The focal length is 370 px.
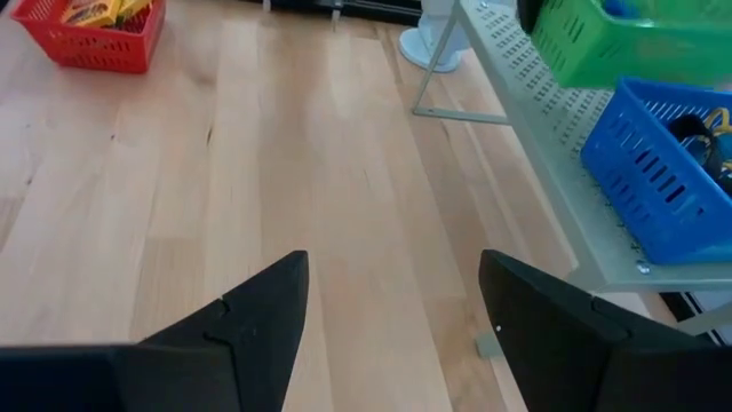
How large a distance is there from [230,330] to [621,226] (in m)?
0.25

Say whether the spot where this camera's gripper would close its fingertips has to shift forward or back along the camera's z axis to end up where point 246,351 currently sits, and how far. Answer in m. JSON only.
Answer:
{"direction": "back", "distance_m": 0.046}

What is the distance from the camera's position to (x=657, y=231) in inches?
8.29

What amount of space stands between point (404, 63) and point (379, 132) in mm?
172

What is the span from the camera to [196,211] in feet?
1.10

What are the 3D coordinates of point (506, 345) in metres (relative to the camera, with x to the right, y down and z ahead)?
(0.035, 0.035, 0.091)

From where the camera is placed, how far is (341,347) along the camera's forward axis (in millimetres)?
297

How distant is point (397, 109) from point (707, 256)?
0.36 metres

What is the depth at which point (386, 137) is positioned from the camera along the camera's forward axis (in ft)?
1.50

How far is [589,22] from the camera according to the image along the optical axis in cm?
22.4

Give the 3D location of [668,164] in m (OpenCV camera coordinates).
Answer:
(0.165, -0.021, 0.199)

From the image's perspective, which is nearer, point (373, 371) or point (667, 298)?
point (373, 371)

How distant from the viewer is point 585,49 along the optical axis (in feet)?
0.76

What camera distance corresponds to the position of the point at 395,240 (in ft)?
1.21

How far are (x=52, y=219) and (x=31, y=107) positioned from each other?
0.460 ft

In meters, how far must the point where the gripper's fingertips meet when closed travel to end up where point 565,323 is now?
0.05

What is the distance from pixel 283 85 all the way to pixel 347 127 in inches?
3.99

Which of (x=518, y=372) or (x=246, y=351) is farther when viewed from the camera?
(x=518, y=372)

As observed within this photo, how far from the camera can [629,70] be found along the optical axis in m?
0.24

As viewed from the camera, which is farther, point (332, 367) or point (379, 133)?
point (379, 133)

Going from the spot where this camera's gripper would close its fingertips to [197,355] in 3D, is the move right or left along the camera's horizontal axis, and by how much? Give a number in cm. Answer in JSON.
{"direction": "left", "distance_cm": 3.3}

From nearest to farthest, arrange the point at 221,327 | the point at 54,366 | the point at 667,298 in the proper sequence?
the point at 54,366, the point at 221,327, the point at 667,298

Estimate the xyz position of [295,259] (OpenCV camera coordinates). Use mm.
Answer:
(-18, 15, 97)

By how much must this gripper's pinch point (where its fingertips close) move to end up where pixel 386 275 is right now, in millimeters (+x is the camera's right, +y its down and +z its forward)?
(9, 48, 236)

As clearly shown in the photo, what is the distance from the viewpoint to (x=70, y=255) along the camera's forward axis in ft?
0.94

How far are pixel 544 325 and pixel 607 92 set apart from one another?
34.7 centimetres

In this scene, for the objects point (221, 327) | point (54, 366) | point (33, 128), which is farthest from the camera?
point (33, 128)
